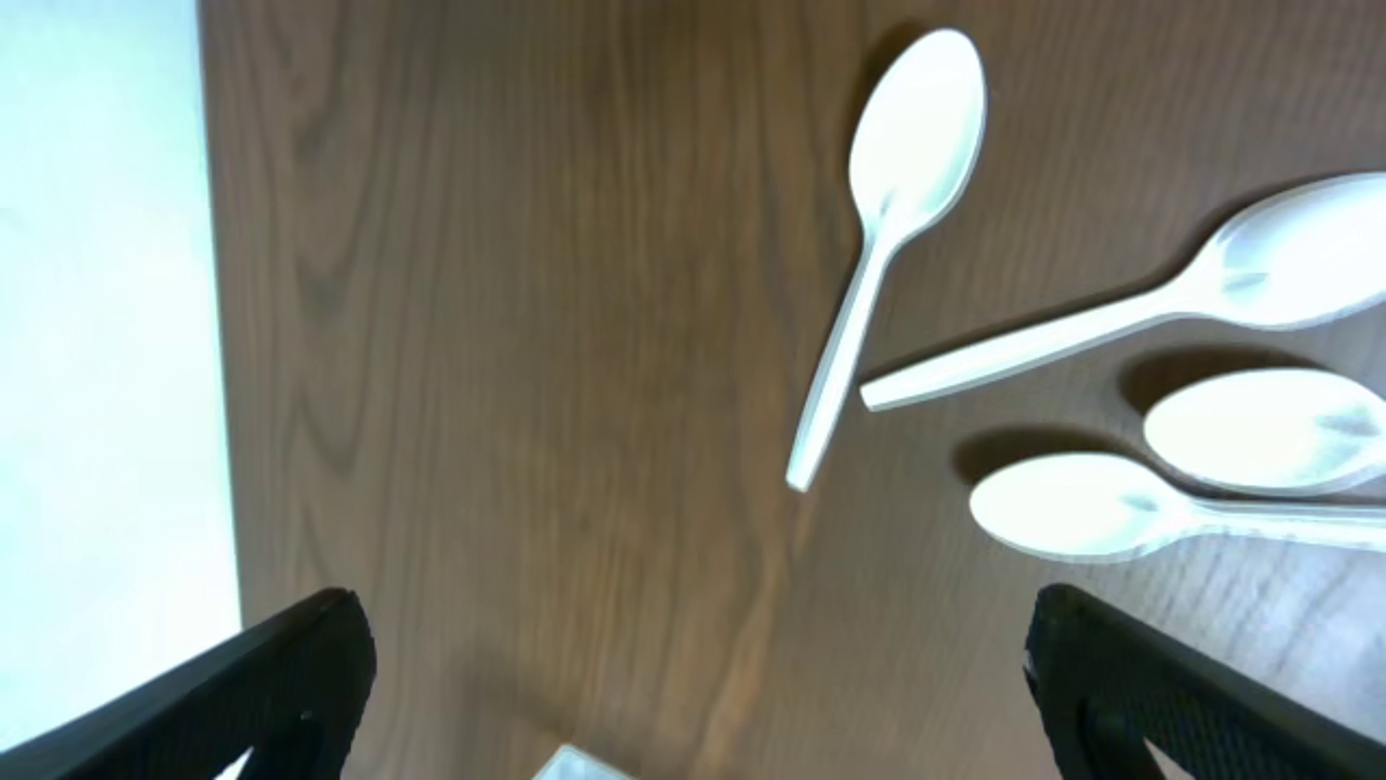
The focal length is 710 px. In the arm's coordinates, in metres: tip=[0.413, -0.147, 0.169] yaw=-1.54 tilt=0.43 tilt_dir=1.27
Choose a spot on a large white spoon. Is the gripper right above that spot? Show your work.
Large white spoon: at (1272, 432)
Where the gripper would land: (888, 353)
Offset right in the picture ≈ 0.116 m
Offset up in the picture ≈ -0.012 m
Picture right, in the arm's axes = (cos(yaw), sin(yaw)) = (cos(-1.54), sin(-1.54)) = (0.031, -1.000)
Picture up, in the arm's axes = (-sin(yaw), cos(yaw)) = (1.000, 0.031)
Move = offset right · picture right + offset up · picture up = 0.116 · (0.031, -1.000) + (-0.012) · (1.000, 0.031) = (-0.008, -0.116) m
Target = tip + move = (0.413, -0.147) + (-0.008, -0.116) = (0.405, -0.263) m
Distance to move = √((-0.008)² + (-0.116)²) = 0.116 m
Lined up (within 0.02 m)? 0.116 ≥ 0.02, so no
